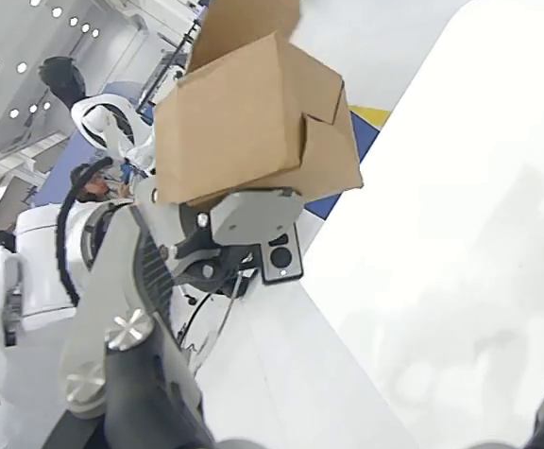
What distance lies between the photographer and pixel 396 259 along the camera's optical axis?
22.57 inches

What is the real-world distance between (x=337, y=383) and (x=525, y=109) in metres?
1.30

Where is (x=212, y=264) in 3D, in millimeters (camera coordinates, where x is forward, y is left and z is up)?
(310, 34, -26)

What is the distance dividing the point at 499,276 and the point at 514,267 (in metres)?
0.02

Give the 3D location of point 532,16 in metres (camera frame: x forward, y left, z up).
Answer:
(0.564, -0.371, 0.293)

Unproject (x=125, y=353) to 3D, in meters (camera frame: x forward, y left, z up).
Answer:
(0.085, 0.024, -0.022)

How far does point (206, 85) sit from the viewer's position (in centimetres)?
25.4

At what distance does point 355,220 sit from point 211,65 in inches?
19.48

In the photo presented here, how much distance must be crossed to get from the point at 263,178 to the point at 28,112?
7.58 m

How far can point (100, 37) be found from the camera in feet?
21.15

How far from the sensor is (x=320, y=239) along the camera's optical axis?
30.59 inches

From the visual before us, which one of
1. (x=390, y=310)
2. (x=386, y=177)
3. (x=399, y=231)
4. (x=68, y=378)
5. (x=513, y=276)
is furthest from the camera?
(x=386, y=177)

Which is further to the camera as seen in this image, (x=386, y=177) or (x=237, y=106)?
(x=386, y=177)

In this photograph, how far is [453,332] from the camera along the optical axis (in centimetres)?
43.8

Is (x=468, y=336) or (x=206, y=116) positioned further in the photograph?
(x=468, y=336)

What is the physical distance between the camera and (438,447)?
397 millimetres

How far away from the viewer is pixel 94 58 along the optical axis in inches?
251.56

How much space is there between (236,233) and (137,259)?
0.18 meters

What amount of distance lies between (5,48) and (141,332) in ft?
25.49

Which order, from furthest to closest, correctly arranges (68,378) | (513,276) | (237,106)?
(513,276)
(237,106)
(68,378)

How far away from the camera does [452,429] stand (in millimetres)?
392

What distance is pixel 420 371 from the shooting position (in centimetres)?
45.3

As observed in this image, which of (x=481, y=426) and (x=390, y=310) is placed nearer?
(x=481, y=426)
